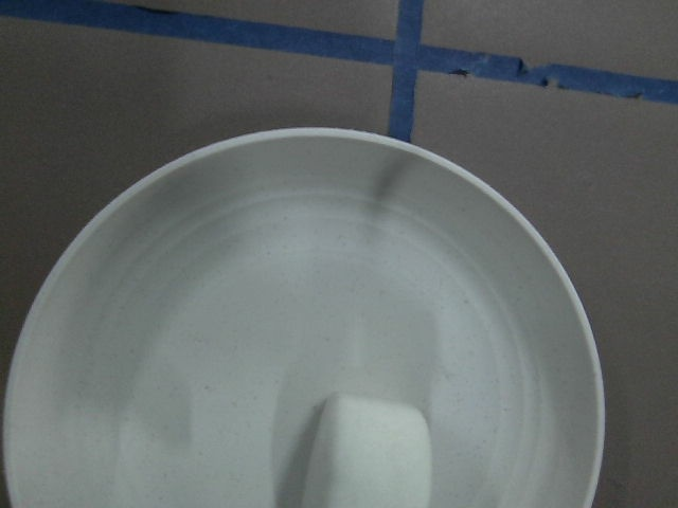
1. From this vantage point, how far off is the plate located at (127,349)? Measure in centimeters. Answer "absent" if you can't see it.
Approximately 19.9 cm.
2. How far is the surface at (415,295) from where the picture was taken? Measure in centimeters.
Roughly 21.1 cm.
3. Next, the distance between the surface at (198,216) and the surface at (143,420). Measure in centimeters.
Around 8.7 cm.
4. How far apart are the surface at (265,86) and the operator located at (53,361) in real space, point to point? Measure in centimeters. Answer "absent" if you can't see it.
absent
